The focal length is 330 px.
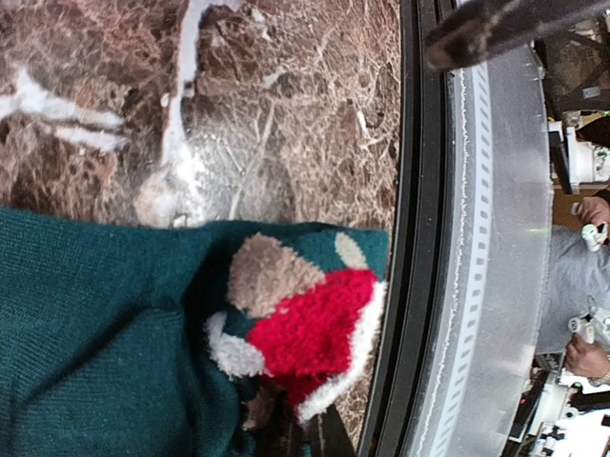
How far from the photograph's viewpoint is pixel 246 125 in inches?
3.52

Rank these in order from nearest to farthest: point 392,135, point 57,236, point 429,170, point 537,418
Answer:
point 57,236 < point 392,135 < point 429,170 < point 537,418

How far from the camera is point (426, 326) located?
0.164m

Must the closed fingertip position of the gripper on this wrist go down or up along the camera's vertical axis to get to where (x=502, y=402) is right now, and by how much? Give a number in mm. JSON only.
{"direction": "down", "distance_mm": 174}

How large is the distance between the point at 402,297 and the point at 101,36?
0.497 ft

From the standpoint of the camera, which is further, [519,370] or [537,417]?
[537,417]

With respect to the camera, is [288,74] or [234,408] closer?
[234,408]

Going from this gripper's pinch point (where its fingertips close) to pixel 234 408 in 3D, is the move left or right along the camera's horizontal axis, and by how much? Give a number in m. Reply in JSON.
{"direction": "left", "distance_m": 0.018}

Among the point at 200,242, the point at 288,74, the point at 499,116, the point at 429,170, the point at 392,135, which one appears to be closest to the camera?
the point at 200,242

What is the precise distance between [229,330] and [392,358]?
0.105m

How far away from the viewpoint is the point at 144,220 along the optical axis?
7.3 centimetres

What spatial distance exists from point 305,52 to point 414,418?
19.7 centimetres

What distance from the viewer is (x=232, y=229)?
0.268 ft

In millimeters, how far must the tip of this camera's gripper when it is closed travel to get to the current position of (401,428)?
108

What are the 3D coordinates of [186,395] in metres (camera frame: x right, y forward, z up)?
(-0.027, 0.071, -0.041)

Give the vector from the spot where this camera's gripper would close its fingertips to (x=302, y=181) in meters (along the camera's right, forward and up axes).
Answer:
(0.000, 0.013, 0.067)

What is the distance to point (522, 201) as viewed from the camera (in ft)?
0.950

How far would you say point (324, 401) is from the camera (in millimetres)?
72

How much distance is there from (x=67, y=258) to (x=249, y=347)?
4.3 centimetres

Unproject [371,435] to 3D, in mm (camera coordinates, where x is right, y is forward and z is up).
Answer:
(37, 138, -102)

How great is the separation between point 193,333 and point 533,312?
1.637ft

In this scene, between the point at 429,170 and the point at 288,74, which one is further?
the point at 429,170

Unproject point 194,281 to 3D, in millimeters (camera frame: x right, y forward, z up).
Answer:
(-24, 74, -12)

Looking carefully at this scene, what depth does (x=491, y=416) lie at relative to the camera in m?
0.298

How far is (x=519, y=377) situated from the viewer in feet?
1.263

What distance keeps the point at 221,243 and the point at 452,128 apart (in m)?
0.160

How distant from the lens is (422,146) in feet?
0.496
